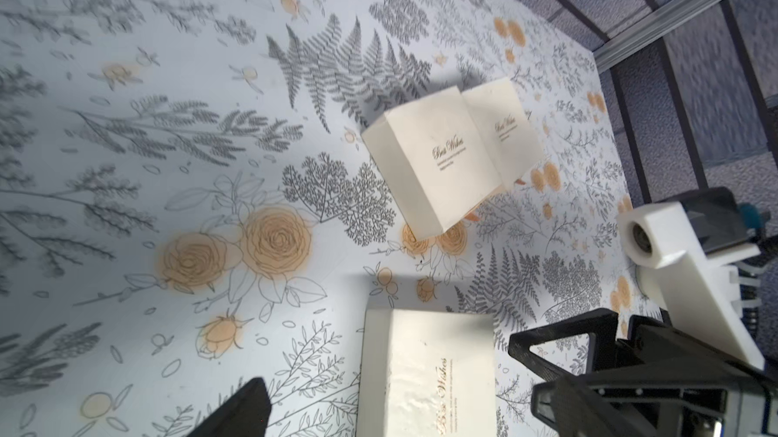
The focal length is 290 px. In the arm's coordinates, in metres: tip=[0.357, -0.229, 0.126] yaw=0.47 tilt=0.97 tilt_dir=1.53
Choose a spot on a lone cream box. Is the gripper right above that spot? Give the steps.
Lone cream box: pixel (424, 396)
Going straight down, the gripper lands at: (304, 362)
Gap right in the picture ≈ 0.063 m
Gap up in the picture ≈ -0.019 m
Picture right, in the arm's axes = (cos(yaw), sin(yaw)) = (cos(0.47), sin(0.47)) = (0.892, 0.453)
Picture up, in the arm's axes = (-sin(yaw), cos(yaw)) = (-0.453, 0.892)
Move = gap right · picture right + gap up · picture up = 0.063 · (0.892, 0.453) + (-0.019) · (-0.453, 0.892) = (0.065, 0.012) m
New position = tip + move = (0.357, -0.229) + (0.065, 0.012) = (0.422, -0.217) m
Length of the move = √(0.065² + 0.012²) = 0.066 m
Lined up (within 0.02 m)? 0.066 ≥ 0.02, so no
